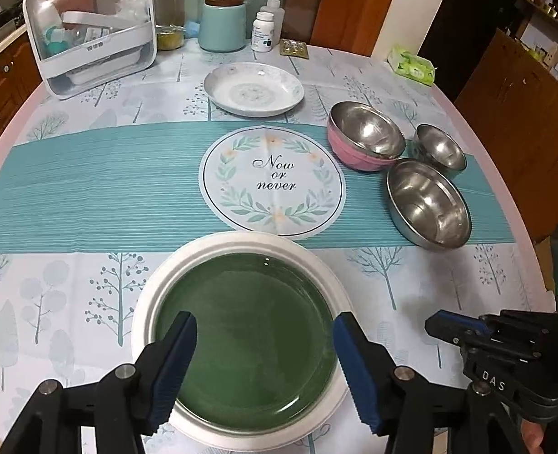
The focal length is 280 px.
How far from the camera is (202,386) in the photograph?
0.220 metres

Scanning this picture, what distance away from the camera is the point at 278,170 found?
1.267ft

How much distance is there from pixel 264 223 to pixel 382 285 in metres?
0.165

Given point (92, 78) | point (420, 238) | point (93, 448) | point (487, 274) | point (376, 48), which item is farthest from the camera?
point (376, 48)

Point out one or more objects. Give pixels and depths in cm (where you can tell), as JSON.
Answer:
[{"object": "round worktop", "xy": [50, 284], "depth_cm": 24.5}, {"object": "white plate", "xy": [155, 284], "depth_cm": 25.7}, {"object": "green plate", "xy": [250, 339], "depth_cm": 25.4}, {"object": "clear bin", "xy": [96, 52]}, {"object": "teal runner", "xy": [91, 184], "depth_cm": 32.4}]

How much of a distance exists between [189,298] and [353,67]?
2.211 feet

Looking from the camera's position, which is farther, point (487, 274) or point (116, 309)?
point (487, 274)

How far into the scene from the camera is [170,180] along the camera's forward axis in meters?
0.348

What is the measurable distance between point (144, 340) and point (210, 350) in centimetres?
6.4

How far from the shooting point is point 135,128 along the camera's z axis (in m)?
0.389

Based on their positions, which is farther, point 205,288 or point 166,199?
point 166,199

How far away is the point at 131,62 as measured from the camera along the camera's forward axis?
17.82 inches

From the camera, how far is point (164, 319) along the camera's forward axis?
24.7cm

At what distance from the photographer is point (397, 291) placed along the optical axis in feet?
1.059

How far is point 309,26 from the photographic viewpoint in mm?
647

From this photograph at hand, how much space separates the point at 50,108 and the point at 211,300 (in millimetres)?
536

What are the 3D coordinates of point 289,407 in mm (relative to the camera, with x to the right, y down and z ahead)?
(12, 167, 222)

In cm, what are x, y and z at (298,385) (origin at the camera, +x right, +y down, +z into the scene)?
(2.0, 15.0, 23.6)
